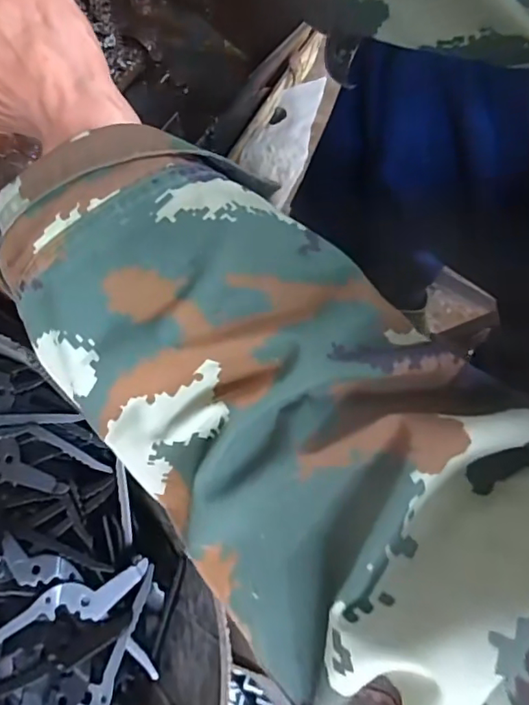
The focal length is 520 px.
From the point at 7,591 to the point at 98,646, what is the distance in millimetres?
74

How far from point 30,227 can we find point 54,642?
315 millimetres

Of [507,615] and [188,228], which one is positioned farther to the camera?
[188,228]

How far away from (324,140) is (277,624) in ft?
1.409

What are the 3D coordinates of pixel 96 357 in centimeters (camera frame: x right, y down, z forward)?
(-6.7, 0.1, 20.0)

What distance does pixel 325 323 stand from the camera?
206 millimetres

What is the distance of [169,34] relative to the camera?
0.572m

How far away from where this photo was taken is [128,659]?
0.395m

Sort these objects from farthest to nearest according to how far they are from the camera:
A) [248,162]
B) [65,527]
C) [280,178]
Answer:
[280,178] > [248,162] > [65,527]

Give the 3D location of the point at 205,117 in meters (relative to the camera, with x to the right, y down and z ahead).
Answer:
(-0.063, -0.254, 0.512)

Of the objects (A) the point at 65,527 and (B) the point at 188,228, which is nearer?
(B) the point at 188,228

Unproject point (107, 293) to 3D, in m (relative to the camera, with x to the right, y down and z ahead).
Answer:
(-0.065, -0.025, 0.202)

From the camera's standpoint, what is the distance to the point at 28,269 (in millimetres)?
197

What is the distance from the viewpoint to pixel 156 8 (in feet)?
1.888

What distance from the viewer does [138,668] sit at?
39.3 cm

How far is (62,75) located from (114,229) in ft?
0.270

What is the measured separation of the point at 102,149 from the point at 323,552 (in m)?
0.171

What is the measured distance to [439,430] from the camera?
18.9cm

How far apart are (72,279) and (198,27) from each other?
0.520m

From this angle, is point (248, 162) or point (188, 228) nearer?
point (188, 228)

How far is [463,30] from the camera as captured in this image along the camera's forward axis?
0.887 ft

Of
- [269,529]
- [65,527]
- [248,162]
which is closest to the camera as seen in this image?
[269,529]

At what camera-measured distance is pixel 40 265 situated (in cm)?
19.5
